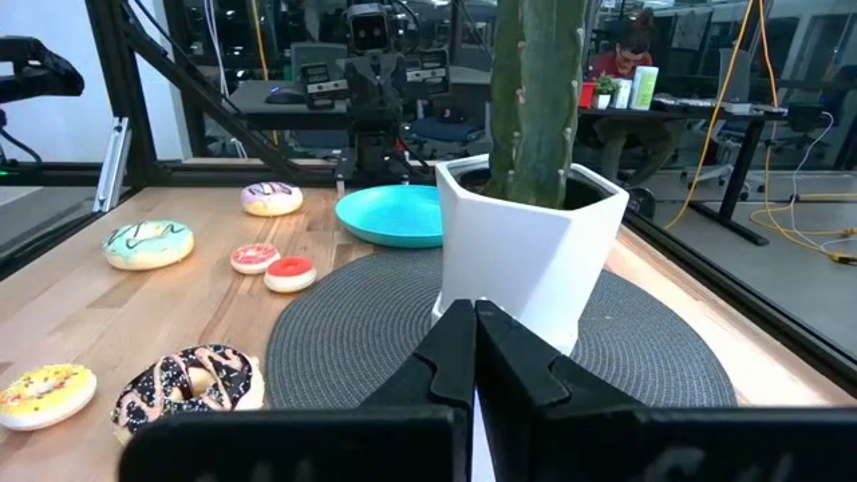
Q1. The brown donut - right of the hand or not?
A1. no

